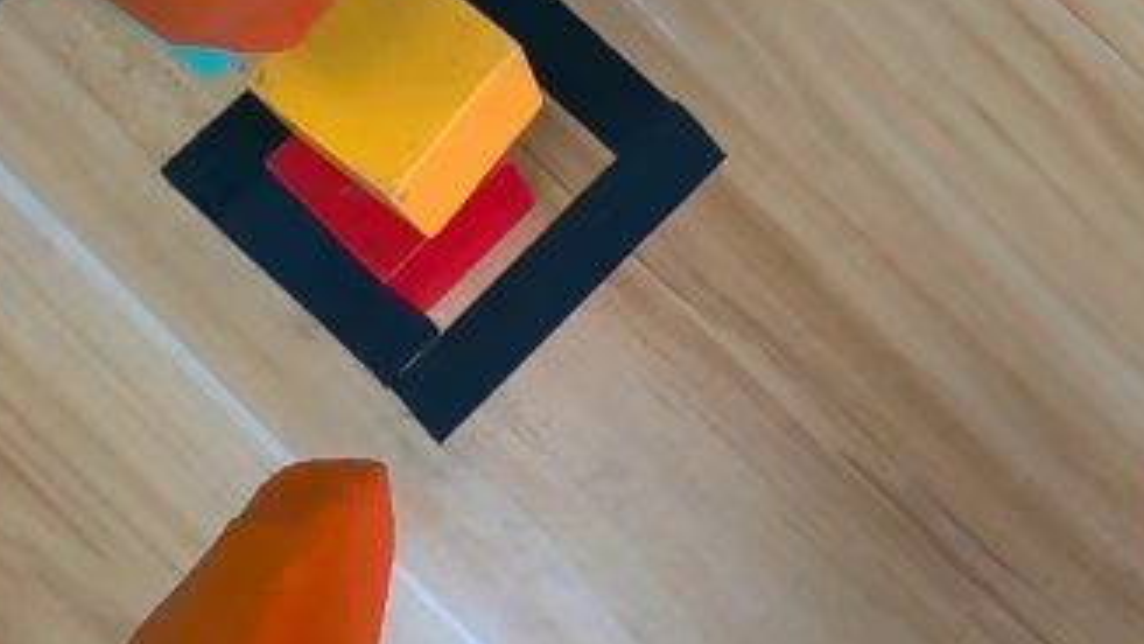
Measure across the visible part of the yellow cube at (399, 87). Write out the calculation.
Real span ≈ 4.1 cm
Opposite edges: (338, 165), (467, 4)
Apparent span = √((467 - 338)² + (165 - 4)²) = 206 px
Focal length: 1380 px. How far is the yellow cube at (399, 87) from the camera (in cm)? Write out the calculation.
Depth = focal length · real span / apparent span = 1380 · 4.1 / 206 = 27.5 cm
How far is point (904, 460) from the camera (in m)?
0.340
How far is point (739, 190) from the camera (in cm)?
34.6
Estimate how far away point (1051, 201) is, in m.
0.345
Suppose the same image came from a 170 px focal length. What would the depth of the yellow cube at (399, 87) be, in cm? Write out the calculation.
Depth = focal length · real span / apparent span = 170 · 4.1 / 206 = 3.4 cm
